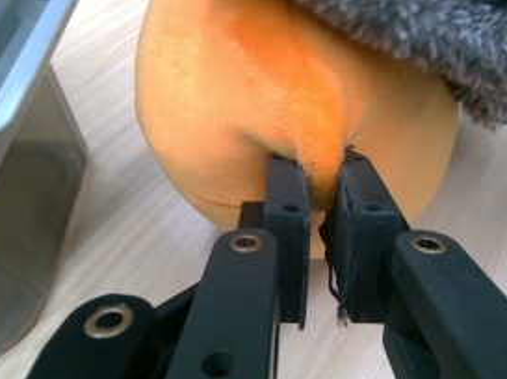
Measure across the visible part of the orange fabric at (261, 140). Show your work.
Physical span ≈ 6.7 cm
Endpoints: (212, 220), (330, 30)
Apparent span = √((330 − 212)² + (220 − 30)²) = 224 px
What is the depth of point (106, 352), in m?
0.05
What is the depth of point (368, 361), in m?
0.16
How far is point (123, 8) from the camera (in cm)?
33.3
